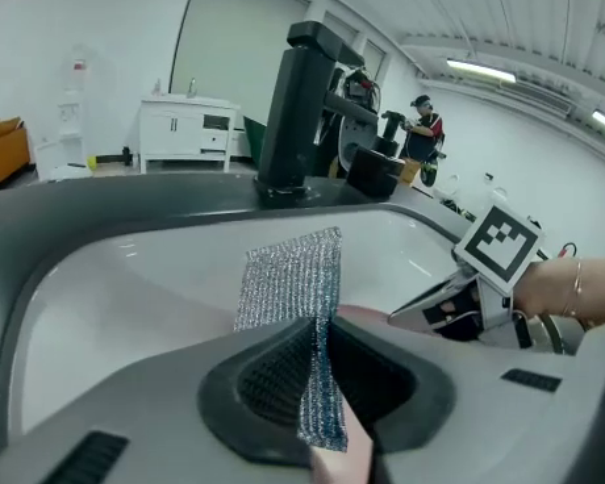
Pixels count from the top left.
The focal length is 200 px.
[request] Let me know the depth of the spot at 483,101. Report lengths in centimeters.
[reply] 244.9 cm
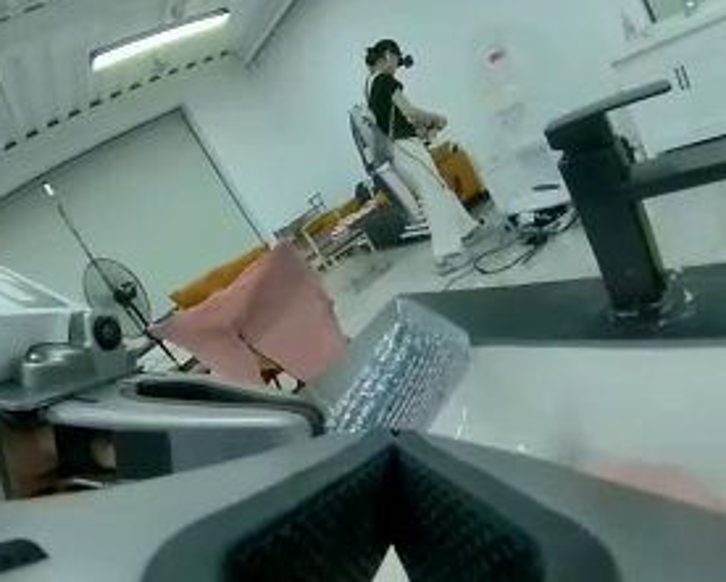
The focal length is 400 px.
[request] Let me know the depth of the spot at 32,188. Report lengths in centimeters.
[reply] 337.4 cm
